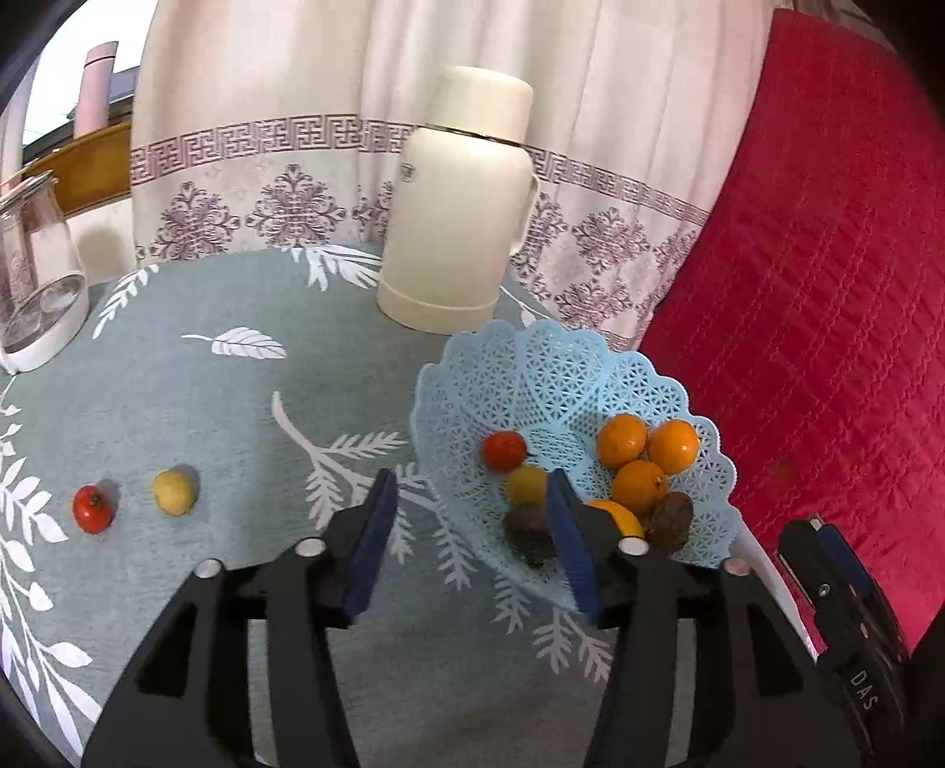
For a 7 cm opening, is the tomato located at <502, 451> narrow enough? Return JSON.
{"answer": true}
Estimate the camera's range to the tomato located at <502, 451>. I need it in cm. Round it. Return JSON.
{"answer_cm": 21}
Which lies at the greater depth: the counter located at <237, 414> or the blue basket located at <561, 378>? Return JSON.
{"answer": "blue basket"}
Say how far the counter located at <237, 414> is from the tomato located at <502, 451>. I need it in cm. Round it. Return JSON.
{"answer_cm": 18}
